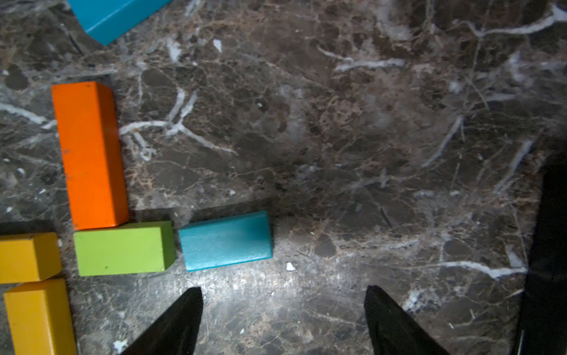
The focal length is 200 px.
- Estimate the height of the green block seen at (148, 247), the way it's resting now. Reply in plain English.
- It stands 1.5 centimetres high.
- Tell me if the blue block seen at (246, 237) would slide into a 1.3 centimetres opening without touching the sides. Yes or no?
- no
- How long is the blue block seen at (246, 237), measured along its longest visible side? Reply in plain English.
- Estimated 6.1 centimetres.
